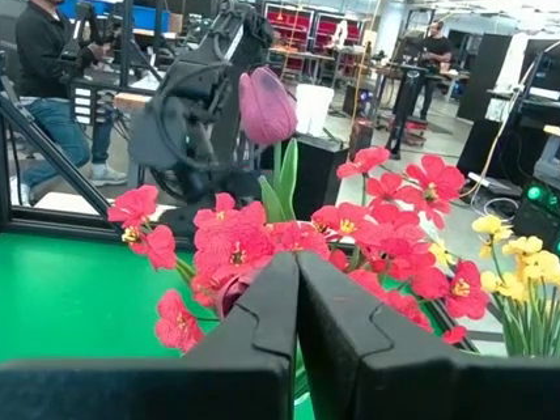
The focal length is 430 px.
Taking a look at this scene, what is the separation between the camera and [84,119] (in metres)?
1.951

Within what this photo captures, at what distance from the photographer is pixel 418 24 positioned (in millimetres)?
4390

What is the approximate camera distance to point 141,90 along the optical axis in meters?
2.023

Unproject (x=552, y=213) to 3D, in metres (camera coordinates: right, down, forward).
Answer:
(1.954, 0.026, 3.176)

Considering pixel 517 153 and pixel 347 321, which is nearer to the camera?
pixel 347 321

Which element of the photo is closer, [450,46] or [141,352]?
[141,352]

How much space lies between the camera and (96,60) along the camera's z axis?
2.110 m

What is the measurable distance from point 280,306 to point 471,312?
0.609 ft

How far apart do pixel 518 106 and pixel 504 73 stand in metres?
0.395

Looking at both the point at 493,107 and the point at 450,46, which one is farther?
the point at 450,46

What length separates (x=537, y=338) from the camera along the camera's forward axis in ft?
1.195

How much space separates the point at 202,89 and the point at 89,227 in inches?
15.12

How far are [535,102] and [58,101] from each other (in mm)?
3570

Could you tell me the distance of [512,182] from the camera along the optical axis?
3912mm

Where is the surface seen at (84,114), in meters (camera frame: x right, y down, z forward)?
(-0.940, -0.459, 1.949)

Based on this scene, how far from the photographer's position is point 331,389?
7.6 cm

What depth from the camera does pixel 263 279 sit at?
0.087 meters
